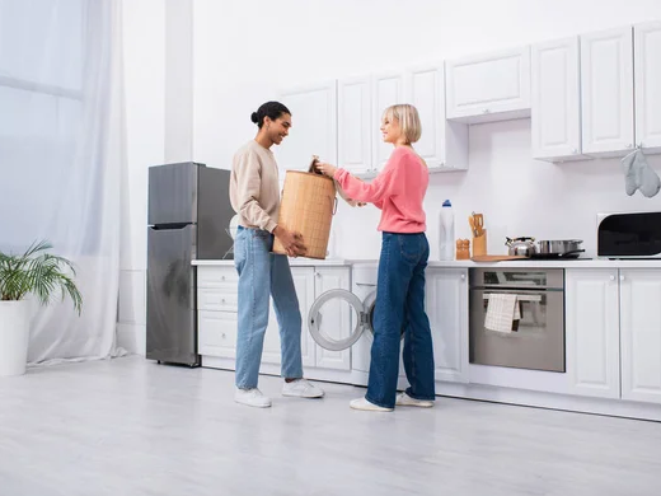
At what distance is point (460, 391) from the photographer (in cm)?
396

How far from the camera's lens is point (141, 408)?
144 inches

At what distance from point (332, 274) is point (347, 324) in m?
0.35

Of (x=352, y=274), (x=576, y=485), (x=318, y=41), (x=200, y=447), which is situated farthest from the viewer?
(x=318, y=41)

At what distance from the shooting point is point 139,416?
348cm

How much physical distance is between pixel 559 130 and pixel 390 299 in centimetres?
139

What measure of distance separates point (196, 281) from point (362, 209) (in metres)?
1.34

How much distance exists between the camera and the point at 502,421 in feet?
11.0

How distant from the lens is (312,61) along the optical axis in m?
5.34

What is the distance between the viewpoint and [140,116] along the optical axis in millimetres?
5954

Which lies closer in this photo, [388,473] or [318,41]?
[388,473]

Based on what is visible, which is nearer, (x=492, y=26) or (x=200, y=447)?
(x=200, y=447)

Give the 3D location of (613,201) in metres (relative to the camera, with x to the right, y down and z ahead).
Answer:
(1.62, -0.27, 4.02)

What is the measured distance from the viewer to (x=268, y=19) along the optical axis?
5.64 m

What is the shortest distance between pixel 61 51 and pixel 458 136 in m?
3.21

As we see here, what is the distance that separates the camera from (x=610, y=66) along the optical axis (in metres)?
3.75

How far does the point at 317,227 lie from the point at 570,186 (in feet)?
5.33

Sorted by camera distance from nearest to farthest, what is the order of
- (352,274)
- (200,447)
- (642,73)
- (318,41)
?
(200,447) < (642,73) < (352,274) < (318,41)

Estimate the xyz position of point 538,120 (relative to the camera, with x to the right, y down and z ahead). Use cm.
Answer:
(117, -72, 396)

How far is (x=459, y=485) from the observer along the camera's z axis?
239 centimetres

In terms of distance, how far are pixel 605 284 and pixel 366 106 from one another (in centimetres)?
197

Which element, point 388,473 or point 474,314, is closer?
point 388,473

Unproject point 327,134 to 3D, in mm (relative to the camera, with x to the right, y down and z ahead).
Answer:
(-22, -781, 4819)
